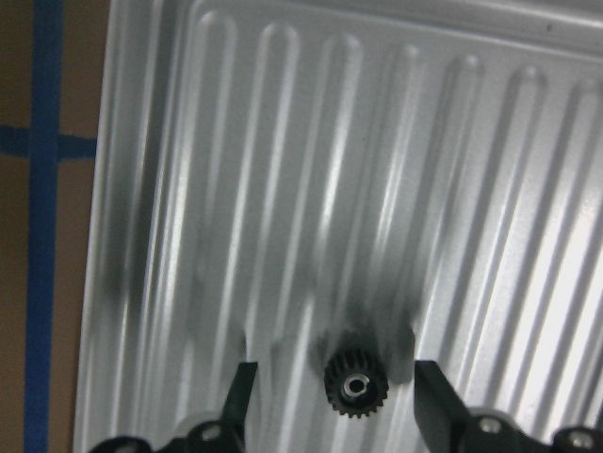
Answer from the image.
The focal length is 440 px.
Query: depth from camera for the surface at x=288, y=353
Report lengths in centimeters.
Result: 16.0cm.
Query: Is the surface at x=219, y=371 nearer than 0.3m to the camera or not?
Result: Yes
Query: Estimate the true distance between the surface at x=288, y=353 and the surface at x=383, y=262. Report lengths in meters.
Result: Approximately 0.048m.
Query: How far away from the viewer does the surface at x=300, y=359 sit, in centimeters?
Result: Looks like 16.1cm.
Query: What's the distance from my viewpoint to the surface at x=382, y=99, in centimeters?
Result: The surface at x=382, y=99 sits about 14.4cm away.
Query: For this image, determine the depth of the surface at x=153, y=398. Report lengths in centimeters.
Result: It's about 16.5cm away.
